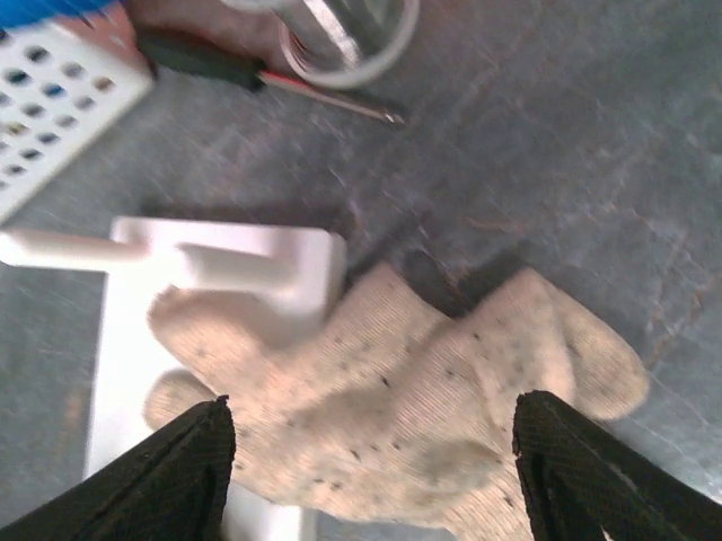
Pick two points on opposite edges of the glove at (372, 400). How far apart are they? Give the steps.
Actual size ≈ 19.2 cm
Edges: (153, 392), (630, 410)
Apparent size = √((630 − 153)² + (410 − 392)²) = 477 px
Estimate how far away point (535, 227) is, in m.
0.159
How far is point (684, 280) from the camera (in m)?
0.142
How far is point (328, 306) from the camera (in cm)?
17.5
